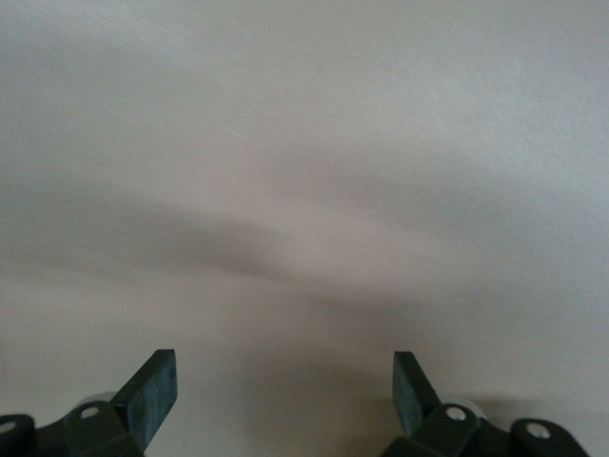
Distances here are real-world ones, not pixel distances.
[INFO] est. distance the spot at pixel 567,418 to the spot at pixel 51,183: 16.4 inches
[INFO] which nearer the spot at pixel 231,262 or the spot at pixel 567,418: the spot at pixel 231,262
[INFO] the spot at pixel 51,183 camera depth: 8.4 inches
[INFO] the spot at pixel 559,134 distance to camera: 8.7 inches
[INFO] the spot at pixel 170,74 range from camera: 7.8 inches
[INFO] the spot at pixel 228,426 z-depth: 11.2 inches
[INFO] the spot at pixel 526,103 camera depth: 8.4 inches
